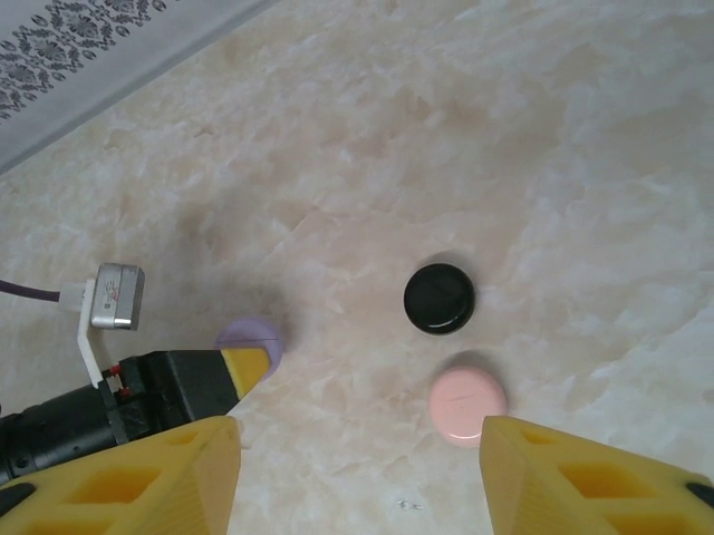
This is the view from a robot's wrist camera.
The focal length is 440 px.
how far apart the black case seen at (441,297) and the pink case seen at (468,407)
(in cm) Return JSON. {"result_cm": 7.2}
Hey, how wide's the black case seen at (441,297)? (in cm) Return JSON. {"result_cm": 4.8}
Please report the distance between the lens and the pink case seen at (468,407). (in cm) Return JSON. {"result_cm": 26.8}
